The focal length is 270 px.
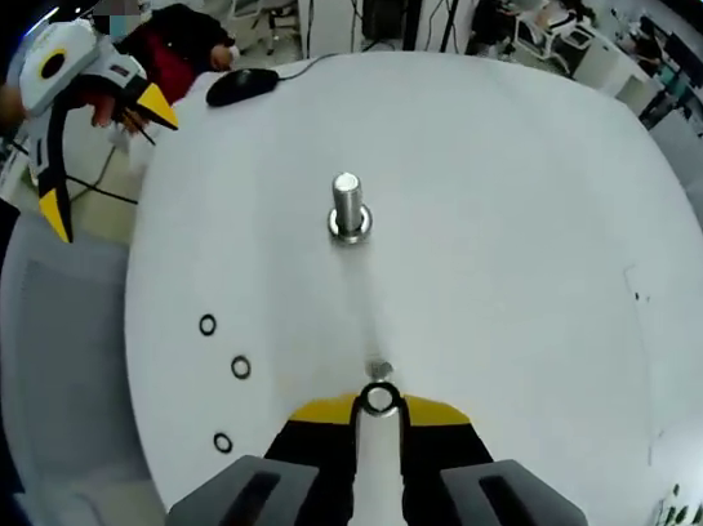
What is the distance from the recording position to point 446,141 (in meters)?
0.273

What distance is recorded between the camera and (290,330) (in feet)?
0.671

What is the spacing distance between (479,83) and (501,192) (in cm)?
23.0

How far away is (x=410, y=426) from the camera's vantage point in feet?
0.259

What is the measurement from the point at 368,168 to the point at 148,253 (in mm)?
249

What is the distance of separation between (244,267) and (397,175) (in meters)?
0.165

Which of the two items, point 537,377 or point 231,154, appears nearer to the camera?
point 537,377

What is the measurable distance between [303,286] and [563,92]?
604mm

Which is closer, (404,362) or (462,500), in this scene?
(462,500)

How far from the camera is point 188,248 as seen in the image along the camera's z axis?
0.235 meters

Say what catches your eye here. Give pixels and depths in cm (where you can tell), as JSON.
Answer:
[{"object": "large upright bolt", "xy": [347, 205], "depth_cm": 18.4}, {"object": "small bolt", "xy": [379, 370]}, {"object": "small washer", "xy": [379, 400]}]

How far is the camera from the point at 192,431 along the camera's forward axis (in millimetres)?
173

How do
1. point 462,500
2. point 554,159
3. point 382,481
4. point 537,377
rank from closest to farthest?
point 462,500, point 382,481, point 537,377, point 554,159

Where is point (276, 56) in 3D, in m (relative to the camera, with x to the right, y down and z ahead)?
(-0.630, -1.684, 1.696)

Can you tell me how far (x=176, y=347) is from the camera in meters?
0.201

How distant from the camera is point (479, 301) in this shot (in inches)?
8.16

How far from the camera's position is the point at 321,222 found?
238 millimetres

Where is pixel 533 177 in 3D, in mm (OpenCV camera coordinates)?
(208, -103, 256)
